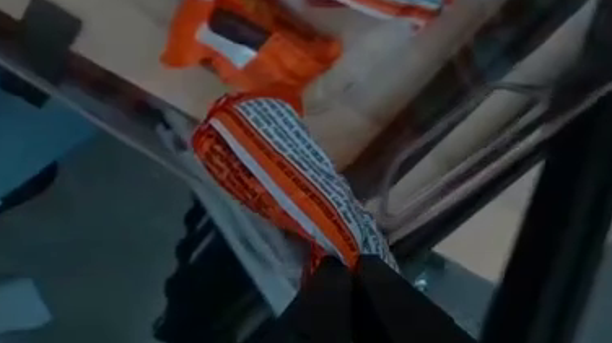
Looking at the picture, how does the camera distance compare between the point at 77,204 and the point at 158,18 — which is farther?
the point at 77,204

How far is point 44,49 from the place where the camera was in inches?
10.67

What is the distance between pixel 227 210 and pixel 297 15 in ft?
0.351

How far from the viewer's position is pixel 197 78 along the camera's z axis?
11.28 inches

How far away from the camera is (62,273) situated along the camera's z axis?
1.424 metres

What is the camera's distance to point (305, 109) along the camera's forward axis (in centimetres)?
29.8

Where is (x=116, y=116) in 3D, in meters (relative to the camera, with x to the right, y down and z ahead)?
(-0.106, -0.031, 0.292)

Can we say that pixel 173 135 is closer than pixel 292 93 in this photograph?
No

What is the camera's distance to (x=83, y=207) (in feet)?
4.188

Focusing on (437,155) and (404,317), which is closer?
(404,317)

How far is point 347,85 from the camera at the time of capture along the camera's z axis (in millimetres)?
287

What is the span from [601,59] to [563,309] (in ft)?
0.296

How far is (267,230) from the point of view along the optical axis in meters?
0.274

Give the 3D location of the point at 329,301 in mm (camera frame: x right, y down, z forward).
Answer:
(4, 20, 81)

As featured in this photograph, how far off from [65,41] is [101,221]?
1.124 meters

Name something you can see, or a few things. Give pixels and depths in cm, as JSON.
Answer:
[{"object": "orange wrapper", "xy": [316, 233], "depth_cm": 10.8}]

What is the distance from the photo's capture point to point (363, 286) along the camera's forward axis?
0.284ft

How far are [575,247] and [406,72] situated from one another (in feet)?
0.458
